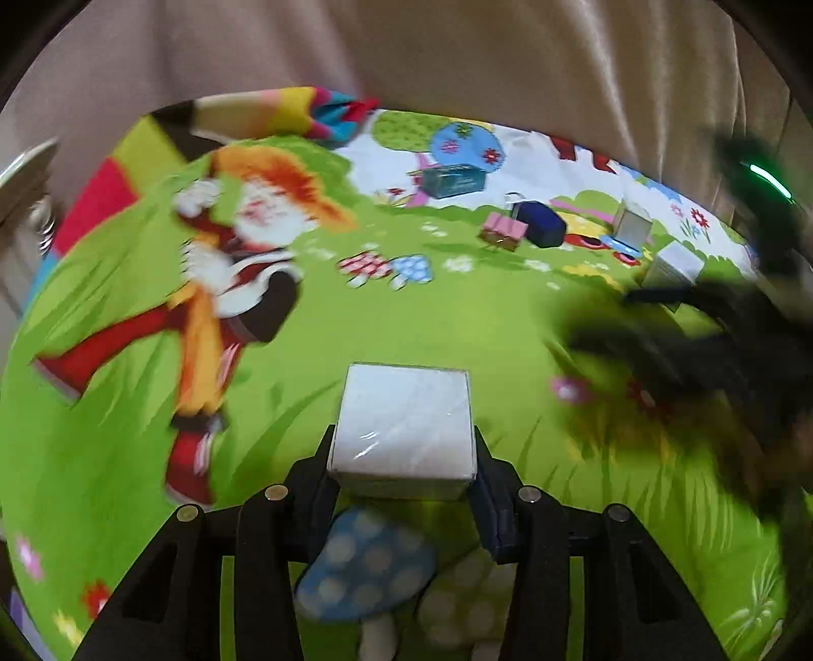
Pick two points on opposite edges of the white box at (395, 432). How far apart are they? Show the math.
Real size: about 4.3 cm
Opposite edges: (333, 429), (475, 436)
Size in the image = sqrt((475 - 333)^2 + (436 - 429)^2) = 142 px
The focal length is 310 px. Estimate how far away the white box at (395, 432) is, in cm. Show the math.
Distance from the camera = focal length * real size / size in the image = 310 * 4.3 / 142 = 9.4 cm
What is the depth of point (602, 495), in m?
0.106
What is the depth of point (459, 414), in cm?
9.5
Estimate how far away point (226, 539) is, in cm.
6.0
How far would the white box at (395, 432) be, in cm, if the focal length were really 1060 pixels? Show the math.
Distance from the camera = focal length * real size / size in the image = 1060 * 4.3 / 142 = 32.1 cm
